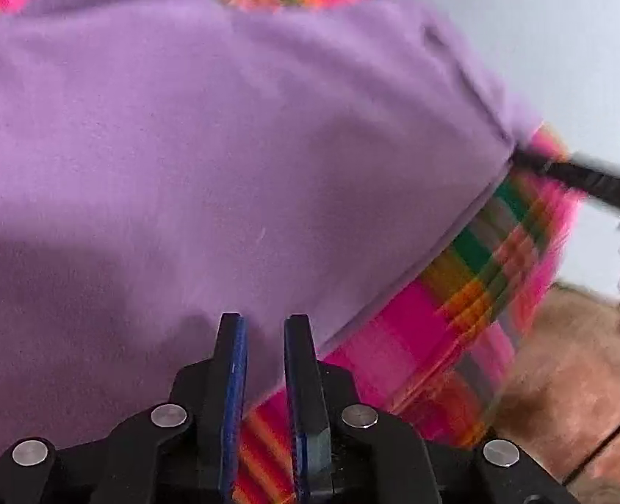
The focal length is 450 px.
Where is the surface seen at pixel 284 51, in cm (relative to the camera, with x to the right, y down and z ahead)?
(-1.3, -11.6, 24.4)

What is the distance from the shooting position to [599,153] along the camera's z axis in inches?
41.37

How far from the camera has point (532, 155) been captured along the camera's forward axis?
303 millimetres

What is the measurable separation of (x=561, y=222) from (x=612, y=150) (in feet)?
3.125

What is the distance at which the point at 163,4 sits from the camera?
0.622 ft

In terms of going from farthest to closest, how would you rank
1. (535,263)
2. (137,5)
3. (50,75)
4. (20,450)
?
(535,263)
(137,5)
(50,75)
(20,450)

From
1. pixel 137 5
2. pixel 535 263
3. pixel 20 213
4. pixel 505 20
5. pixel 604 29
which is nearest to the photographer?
pixel 20 213

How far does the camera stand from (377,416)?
0.080m

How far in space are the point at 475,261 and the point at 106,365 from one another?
19.6 centimetres

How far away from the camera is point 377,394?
0.175m

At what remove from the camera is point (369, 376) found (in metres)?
0.177

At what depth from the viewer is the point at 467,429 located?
283mm

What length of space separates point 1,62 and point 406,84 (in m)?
0.250

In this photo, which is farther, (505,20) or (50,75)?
(505,20)

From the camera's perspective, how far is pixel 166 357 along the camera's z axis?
14.1cm

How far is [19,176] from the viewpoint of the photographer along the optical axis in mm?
143

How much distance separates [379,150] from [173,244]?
0.133 m

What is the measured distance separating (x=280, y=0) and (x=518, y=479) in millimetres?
366

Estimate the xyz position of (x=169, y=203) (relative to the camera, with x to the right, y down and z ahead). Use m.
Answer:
(-0.055, -0.019, 0.170)

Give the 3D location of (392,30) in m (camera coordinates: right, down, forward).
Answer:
(0.069, -0.174, 0.326)

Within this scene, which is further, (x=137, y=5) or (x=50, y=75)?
(x=137, y=5)

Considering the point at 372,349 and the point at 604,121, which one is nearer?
the point at 372,349
